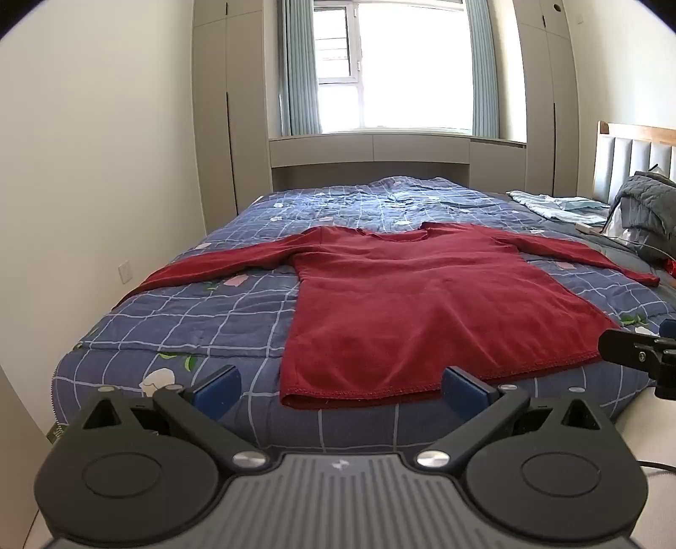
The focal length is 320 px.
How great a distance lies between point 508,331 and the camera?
0.299m

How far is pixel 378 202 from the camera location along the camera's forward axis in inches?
44.81

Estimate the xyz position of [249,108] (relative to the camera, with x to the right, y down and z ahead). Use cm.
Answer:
(-63.0, -125.5, 181.2)

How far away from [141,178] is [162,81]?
673 mm

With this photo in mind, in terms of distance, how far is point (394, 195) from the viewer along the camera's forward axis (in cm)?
124.1

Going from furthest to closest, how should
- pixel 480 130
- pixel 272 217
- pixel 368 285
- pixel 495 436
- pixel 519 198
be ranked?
1. pixel 480 130
2. pixel 519 198
3. pixel 272 217
4. pixel 368 285
5. pixel 495 436

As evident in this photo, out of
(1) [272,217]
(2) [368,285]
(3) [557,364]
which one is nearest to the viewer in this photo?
(3) [557,364]

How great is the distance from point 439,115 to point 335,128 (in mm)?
908

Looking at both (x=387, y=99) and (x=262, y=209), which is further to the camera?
(x=387, y=99)

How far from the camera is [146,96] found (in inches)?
49.21

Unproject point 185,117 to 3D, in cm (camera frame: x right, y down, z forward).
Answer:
(-106.8, -119.3, 170.3)

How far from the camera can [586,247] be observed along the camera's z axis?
0.545 m

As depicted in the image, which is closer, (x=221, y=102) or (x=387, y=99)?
(x=221, y=102)

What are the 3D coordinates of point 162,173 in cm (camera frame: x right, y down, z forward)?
(-106.6, -70.9, 155.2)

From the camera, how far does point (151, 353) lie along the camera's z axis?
31.7cm

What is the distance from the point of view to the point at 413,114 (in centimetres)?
232.7

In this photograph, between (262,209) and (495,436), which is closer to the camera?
(495,436)

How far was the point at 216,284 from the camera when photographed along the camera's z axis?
1.640 feet

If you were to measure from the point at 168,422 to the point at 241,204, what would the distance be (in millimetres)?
2236

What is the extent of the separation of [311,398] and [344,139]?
2.000 m

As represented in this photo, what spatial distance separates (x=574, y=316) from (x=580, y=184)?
2411 millimetres

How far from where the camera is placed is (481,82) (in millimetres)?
2016

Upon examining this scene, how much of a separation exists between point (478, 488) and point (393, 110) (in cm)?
281.7
